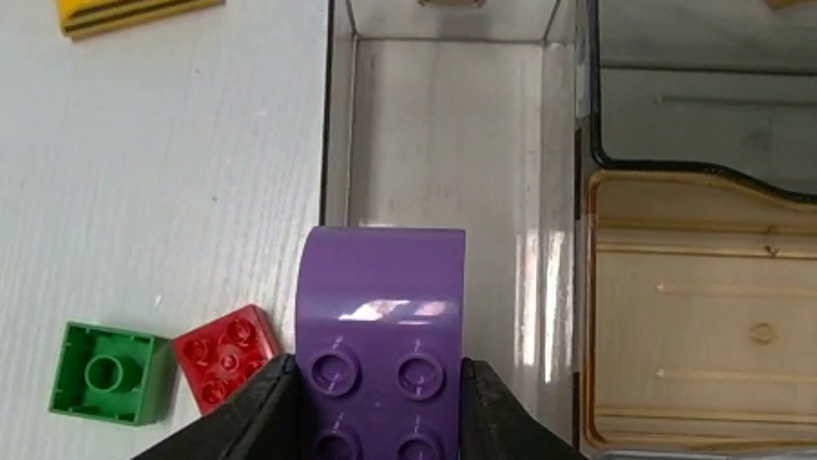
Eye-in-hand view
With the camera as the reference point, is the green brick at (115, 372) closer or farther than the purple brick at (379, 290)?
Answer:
farther
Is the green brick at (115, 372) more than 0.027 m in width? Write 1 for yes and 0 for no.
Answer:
1
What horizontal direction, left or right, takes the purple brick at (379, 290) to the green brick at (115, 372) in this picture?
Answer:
left
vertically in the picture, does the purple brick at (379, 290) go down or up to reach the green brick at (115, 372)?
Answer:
down
